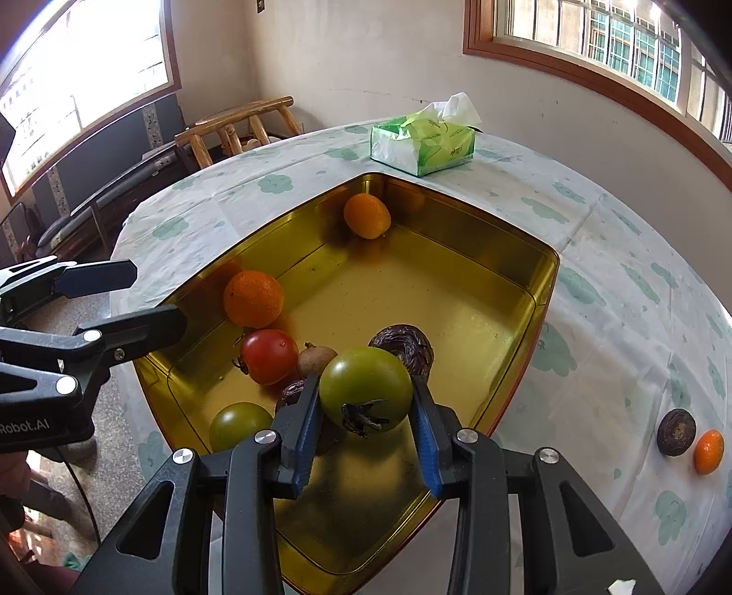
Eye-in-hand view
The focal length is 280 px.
The green tomato located at (364, 385) has a width of 3 centimeters.
Between the green tomato located at (364, 385) and the dark wrinkled fruit located at (405, 342), the one that lies farther from the camera is the dark wrinkled fruit.
